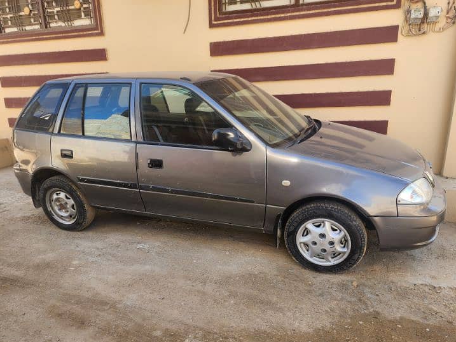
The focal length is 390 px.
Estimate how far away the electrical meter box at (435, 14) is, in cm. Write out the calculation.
Edges: (434, 6), (434, 22)
Actual size ≈ 19.9 cm
Size in the image = 22 - 6 = 16 px
Depth = focal length * actual size / size in the image = 390 * 19.9 / 16 = 485.1 cm
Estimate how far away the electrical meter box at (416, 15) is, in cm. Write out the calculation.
Edges: (416, 7), (416, 24)
Actual size ≈ 20.6 cm
Size in the image = 24 - 7 = 17 px
Depth = focal length * actual size / size in the image = 390 * 20.6 / 17 = 472.6 cm
